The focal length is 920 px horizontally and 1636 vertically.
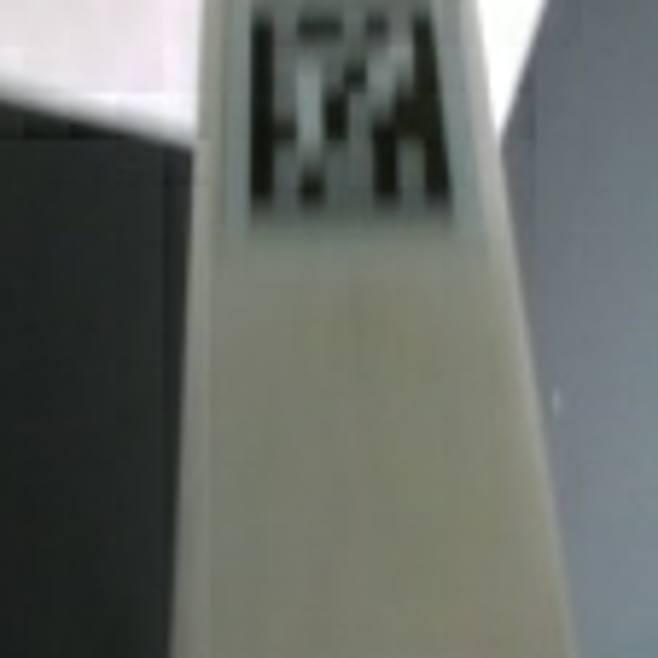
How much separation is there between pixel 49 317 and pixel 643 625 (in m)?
0.20

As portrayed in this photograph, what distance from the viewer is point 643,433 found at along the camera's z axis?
0.894ft

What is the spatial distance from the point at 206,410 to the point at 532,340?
18.3 cm

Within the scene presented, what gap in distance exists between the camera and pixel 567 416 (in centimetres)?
26.6

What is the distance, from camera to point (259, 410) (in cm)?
8.0

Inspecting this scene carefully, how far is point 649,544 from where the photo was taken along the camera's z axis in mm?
296

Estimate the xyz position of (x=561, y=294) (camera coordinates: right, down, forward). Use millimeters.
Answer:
(62, -5, 245)

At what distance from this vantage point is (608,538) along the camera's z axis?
0.29 metres

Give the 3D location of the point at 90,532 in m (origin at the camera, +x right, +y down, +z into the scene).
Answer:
(-0.070, 0.034, 0.269)

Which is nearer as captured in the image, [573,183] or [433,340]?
[433,340]

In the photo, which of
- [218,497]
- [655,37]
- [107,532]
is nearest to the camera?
[218,497]

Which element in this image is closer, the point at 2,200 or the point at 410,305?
the point at 410,305

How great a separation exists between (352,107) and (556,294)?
0.16 meters

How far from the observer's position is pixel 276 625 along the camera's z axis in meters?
0.07

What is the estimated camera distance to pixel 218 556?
7.4 centimetres

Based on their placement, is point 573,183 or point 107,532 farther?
point 107,532

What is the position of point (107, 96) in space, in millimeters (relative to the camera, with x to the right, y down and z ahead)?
(-41, -24, 169)

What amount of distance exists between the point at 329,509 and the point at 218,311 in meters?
0.02

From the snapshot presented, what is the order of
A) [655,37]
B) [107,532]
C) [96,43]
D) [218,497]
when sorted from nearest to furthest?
[218,497], [96,43], [655,37], [107,532]

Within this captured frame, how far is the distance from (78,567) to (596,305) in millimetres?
156

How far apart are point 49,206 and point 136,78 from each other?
5.8cm

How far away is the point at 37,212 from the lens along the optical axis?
0.713 ft

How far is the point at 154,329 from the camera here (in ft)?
0.78
